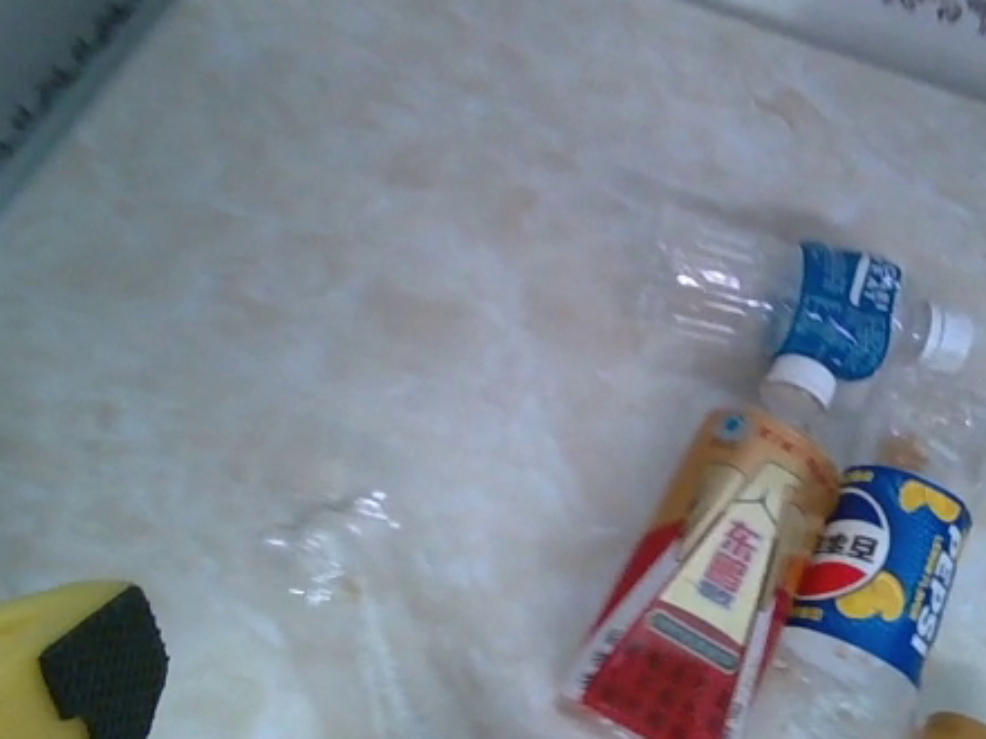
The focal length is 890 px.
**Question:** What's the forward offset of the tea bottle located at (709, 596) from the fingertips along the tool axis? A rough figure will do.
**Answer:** 7 inches more.

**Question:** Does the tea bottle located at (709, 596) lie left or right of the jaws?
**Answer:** Right!

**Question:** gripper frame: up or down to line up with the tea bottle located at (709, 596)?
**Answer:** Move the gripper down.

